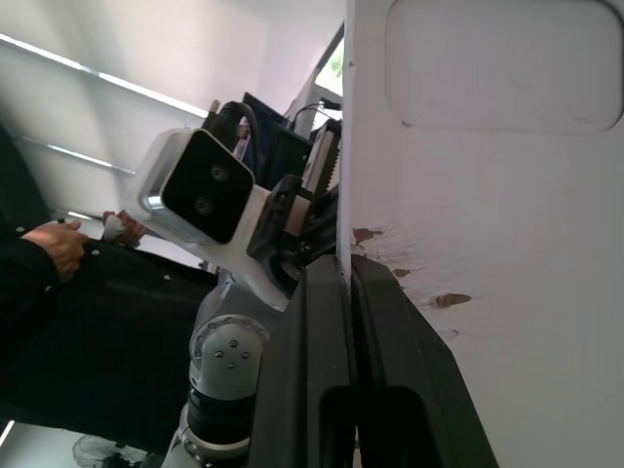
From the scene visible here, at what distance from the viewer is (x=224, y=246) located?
0.607 feet

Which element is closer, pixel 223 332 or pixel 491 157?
pixel 491 157

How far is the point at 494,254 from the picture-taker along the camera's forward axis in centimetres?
11.7

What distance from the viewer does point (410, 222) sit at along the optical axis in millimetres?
116

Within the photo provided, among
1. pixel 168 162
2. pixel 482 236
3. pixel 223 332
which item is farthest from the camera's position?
pixel 223 332

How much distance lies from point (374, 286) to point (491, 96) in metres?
0.092

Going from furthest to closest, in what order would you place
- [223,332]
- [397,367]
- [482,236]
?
[223,332] > [482,236] > [397,367]

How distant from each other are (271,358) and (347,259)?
3.1 cm

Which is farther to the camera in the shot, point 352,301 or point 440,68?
point 440,68

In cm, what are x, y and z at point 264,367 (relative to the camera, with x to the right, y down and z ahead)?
(-0.7, 2.3, 6.6)

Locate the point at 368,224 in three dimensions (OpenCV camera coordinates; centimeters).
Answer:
(1.8, -0.3, 11.4)

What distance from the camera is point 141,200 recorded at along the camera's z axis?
0.161 metres

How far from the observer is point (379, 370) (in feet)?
0.203

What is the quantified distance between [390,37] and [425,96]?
0.025 metres

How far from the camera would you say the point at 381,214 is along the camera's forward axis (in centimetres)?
11.6

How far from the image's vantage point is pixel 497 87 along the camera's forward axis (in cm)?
13.1

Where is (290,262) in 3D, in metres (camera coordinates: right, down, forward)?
(-0.008, 0.014, 0.179)

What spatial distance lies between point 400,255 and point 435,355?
48mm

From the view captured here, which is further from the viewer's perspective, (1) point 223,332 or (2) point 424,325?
(1) point 223,332

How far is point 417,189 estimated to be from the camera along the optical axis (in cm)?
11.9

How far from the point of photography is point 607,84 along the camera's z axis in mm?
133

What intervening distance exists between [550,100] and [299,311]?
0.121m

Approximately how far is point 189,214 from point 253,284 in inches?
1.84
